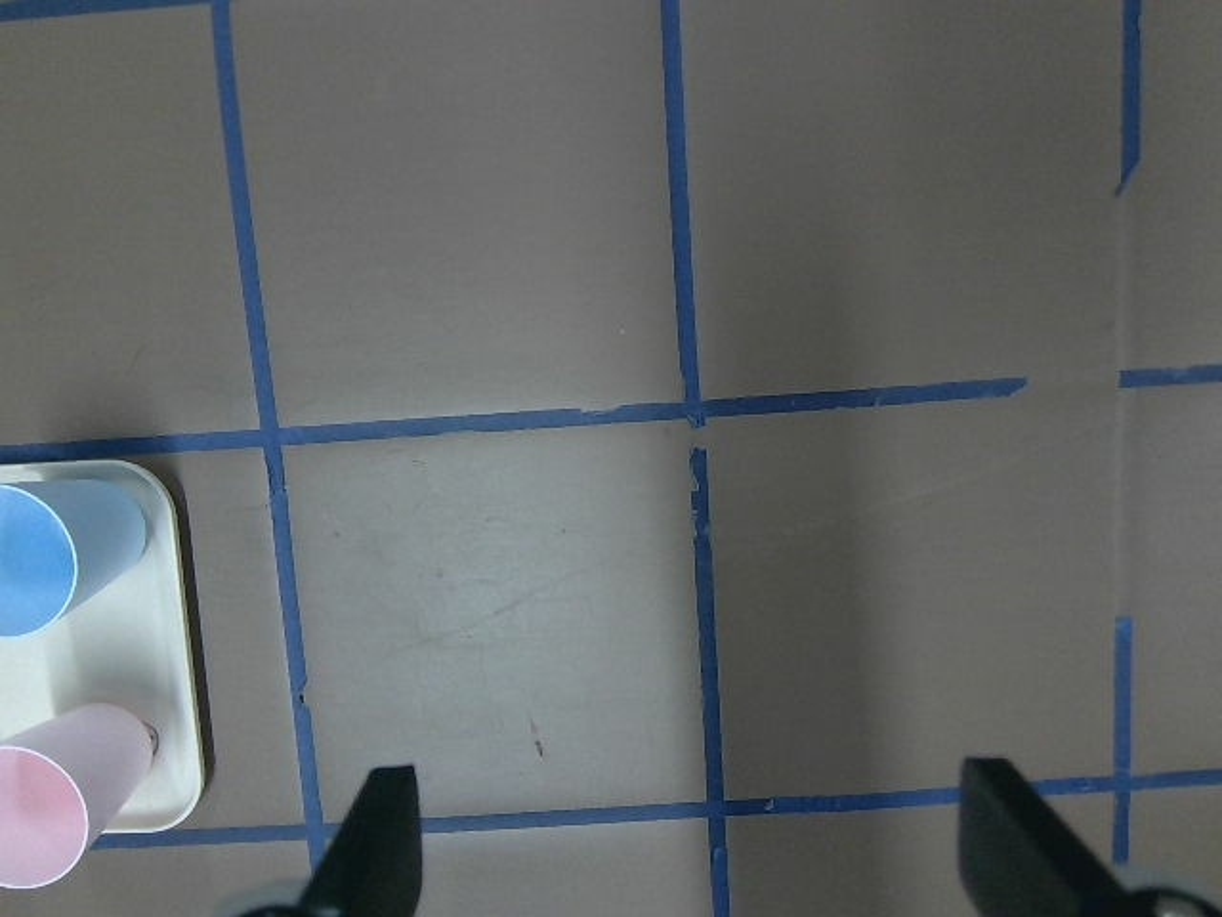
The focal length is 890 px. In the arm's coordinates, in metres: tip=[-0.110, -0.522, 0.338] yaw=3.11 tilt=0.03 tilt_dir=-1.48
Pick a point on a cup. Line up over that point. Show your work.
Cup: at (69, 533)
Where the gripper would land: (645, 509)
Gap right in the image ≈ -0.278 m
Gap up in the image ≈ 0.007 m (as if seen from straight overhead; perspective puts the point's pixel below the landing spot)
Image right, in the arm's axes = (cos(yaw), sin(yaw)) = (cos(3.11), sin(3.11)) = (-1.000, 0.032)
Image up, in the arm's axes = (-sin(yaw), cos(yaw)) = (-0.032, -1.000)
Move = gap right · image right + gap up · image up = -0.278 · (-1.000, 0.032) + 0.007 · (-0.032, -1.000) = (0.278, -0.016) m
New position = tip + move = (-0.110, -0.522) + (0.278, -0.016) = (0.168, -0.538) m
Distance to move = √(0.278² + (-0.016)²) = 0.278 m
Lined up before moving (within 0.02 m)? 0.278 ≥ 0.02, so no
